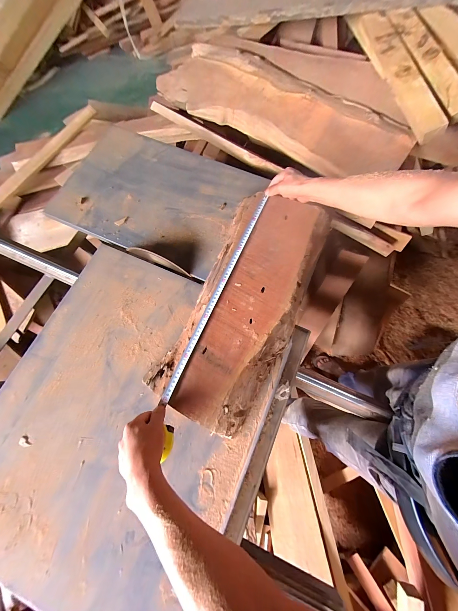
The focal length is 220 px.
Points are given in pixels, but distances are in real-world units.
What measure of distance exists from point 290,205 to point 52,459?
839 mm

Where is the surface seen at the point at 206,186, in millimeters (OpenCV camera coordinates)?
(-73, -381, 698)

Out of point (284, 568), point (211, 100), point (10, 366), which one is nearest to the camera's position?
point (284, 568)

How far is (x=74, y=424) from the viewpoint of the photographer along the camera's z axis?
498 mm

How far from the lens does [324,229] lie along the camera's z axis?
0.599m

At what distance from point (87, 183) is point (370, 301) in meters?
1.348

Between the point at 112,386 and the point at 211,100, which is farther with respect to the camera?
the point at 211,100

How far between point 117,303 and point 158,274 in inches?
5.18

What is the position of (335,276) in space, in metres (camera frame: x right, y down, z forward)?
(0.447, -0.123, 0.915)

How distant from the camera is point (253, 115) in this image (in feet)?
2.623

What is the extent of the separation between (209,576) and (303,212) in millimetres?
692

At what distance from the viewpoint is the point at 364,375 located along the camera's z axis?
832mm

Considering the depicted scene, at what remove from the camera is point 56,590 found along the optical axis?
1.343 feet

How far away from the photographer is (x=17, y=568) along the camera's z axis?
0.425 metres

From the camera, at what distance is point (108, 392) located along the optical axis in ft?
1.701

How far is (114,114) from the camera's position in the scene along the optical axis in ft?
4.443

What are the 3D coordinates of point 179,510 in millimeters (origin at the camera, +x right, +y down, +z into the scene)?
(-63, 264, 282)

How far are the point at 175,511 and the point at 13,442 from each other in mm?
467

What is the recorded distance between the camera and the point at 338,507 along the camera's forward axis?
1.042 m

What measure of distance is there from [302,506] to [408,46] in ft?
5.283

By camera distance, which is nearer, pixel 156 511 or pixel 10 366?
pixel 156 511

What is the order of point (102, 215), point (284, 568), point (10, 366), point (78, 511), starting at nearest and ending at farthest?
point (78, 511) < point (284, 568) < point (102, 215) < point (10, 366)

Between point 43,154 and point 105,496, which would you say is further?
point 43,154
